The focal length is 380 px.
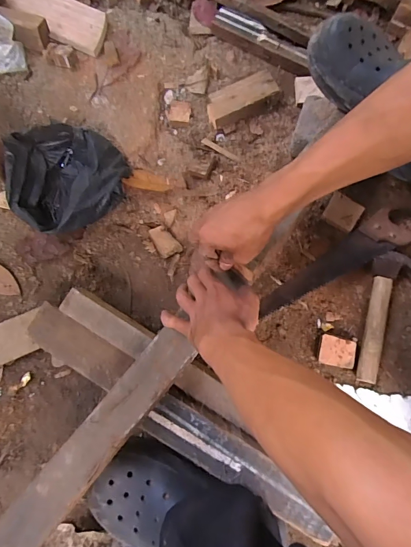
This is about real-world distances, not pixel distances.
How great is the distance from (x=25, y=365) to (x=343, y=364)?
49.9 cm

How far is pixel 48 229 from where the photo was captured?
61.1cm

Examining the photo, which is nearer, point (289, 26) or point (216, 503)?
point (216, 503)

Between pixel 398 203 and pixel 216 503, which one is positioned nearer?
pixel 216 503

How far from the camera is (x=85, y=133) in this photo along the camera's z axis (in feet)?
2.09

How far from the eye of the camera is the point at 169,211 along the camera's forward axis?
68.7 cm

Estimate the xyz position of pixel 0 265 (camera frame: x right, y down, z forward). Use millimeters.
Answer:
(-345, -13, 643)

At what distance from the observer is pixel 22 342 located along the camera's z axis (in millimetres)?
602

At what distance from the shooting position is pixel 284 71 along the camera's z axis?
742mm

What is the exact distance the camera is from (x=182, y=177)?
71.4 cm

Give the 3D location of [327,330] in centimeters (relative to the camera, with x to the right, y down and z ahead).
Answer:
(20.1, 9.3, 62.7)

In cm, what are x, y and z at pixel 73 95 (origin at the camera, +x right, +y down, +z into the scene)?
(-26.2, -35.5, 74.4)

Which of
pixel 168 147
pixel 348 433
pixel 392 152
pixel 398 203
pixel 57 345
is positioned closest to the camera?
pixel 348 433

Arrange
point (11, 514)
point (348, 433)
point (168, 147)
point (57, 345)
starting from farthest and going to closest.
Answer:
point (168, 147)
point (57, 345)
point (11, 514)
point (348, 433)

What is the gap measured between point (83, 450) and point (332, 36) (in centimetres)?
62.9

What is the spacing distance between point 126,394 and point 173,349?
79 mm

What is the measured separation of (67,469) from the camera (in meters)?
0.45

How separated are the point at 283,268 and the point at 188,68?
0.46m

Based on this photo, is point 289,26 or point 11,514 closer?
point 11,514

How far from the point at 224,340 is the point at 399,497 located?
21.6 centimetres

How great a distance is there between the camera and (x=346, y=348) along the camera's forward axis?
60.1 cm

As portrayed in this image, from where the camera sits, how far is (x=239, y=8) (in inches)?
30.08
